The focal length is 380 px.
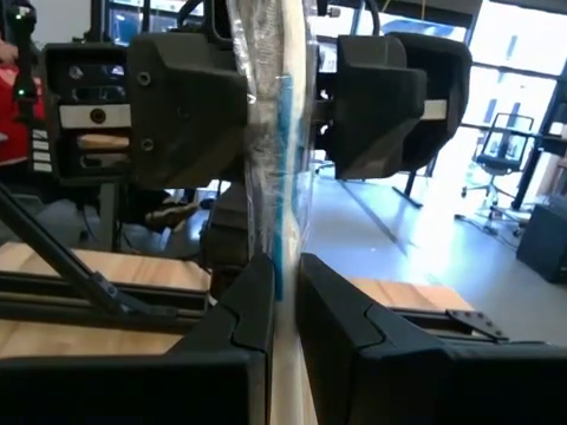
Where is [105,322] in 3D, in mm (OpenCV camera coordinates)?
(-209, 130, 437)

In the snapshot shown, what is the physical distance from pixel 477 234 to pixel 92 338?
12.232 feet

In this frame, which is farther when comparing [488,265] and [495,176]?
[495,176]

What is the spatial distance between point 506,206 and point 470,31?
187.8 cm

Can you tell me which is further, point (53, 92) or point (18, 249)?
point (18, 249)

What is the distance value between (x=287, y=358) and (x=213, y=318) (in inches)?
1.33

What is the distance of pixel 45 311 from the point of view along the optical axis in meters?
0.425

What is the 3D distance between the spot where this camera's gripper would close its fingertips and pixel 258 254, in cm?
1.2

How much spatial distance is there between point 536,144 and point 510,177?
0.510m

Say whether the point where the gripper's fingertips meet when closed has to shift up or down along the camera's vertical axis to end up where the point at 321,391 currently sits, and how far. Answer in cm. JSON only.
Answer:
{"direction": "down", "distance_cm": 1.9}

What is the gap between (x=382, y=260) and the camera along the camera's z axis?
2749mm

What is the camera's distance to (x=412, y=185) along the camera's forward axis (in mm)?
4440

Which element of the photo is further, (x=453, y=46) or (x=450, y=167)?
(x=450, y=167)

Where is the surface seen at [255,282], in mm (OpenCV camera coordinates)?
(-6, 15, 85)

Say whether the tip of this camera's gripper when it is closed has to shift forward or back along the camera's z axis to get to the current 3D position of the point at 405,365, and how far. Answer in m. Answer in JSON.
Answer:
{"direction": "back", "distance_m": 0.061}

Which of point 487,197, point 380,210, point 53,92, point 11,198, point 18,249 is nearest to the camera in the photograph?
point 53,92

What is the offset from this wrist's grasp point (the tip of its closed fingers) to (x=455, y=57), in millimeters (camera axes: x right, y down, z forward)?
(78, -90, 74)

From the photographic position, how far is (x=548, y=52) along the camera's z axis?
4.282 metres

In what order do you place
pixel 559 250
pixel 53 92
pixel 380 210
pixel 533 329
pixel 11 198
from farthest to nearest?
pixel 380 210 > pixel 559 250 > pixel 533 329 > pixel 11 198 > pixel 53 92

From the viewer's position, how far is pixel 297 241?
0.103m

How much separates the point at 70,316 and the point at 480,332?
1.727ft

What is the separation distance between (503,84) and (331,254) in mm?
3146

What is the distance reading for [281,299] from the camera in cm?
9.9

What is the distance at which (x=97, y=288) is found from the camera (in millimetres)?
423

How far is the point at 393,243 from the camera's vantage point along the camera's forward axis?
304.8 centimetres

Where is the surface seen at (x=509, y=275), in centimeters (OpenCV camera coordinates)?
(161.0, 45.1, 286.0)

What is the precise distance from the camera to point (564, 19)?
4.181m
